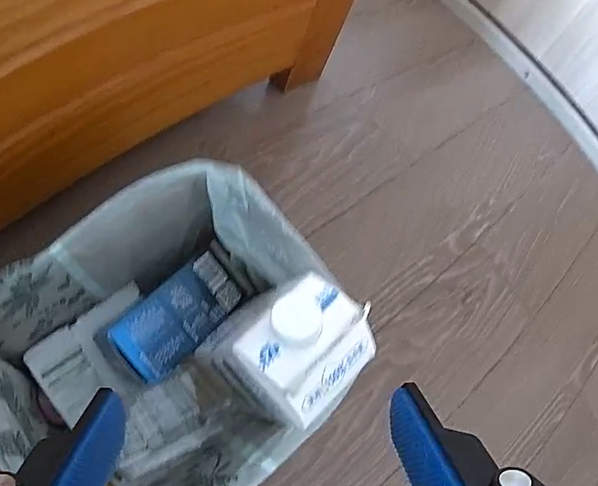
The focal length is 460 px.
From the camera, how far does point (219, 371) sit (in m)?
0.322

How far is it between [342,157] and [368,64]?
205 millimetres

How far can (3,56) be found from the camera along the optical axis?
0.805 ft

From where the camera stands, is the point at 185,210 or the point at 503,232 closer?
the point at 185,210

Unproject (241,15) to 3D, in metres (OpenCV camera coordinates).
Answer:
(-0.052, -0.224, 0.409)

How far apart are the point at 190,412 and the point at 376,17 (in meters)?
0.741

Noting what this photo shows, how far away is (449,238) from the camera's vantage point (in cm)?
60.8

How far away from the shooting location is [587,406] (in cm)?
56.6

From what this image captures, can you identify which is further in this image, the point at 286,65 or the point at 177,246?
the point at 286,65

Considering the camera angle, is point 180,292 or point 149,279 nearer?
point 180,292

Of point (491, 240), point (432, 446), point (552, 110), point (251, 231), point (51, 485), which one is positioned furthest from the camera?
point (552, 110)

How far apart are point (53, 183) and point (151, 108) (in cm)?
12.7

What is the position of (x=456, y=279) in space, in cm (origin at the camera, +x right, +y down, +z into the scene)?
(21.1, 4.6, 58.6)

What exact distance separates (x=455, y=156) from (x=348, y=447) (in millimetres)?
452

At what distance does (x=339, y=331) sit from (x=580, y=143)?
0.787 metres

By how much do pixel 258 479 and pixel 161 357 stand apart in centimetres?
13.5

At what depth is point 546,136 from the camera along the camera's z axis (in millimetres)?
761

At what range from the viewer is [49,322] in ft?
1.118

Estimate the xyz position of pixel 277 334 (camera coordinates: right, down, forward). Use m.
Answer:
(-0.012, 0.051, 0.254)

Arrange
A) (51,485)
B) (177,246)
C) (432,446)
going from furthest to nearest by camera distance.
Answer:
(177,246) > (432,446) > (51,485)

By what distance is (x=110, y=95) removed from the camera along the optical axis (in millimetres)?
374

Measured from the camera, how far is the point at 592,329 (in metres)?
0.620

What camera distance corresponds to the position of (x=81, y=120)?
372mm
